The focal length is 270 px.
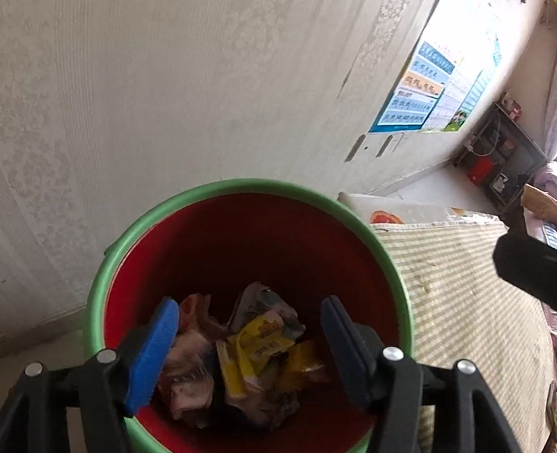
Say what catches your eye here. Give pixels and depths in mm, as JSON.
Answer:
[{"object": "striped mat", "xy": [464, 290], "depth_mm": 299}, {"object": "bin", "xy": [107, 290], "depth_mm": 143}, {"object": "papered wall", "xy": [120, 87], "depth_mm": 211}]

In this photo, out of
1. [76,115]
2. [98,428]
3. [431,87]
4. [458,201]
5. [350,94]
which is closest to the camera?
[98,428]

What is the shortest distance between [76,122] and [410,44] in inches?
23.84

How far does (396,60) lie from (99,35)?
1.739 ft

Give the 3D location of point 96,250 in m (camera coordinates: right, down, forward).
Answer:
(-0.288, 0.036, 0.359)

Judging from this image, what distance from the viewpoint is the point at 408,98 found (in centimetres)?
61.0

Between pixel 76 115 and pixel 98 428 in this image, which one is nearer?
pixel 98 428

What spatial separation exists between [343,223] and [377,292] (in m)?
0.070

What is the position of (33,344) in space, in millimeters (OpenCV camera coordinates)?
(-572, 282, 394)

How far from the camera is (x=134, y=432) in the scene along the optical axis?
0.287 feet

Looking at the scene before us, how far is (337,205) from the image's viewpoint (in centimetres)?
24.0

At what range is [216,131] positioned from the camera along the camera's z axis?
0.345 m

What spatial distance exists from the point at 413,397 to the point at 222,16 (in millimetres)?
320

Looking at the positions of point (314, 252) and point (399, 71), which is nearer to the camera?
point (314, 252)

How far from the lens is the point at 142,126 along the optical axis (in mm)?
265

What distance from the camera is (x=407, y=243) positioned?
306mm

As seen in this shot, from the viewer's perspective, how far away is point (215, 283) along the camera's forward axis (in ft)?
1.011

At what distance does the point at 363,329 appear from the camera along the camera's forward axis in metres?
0.088
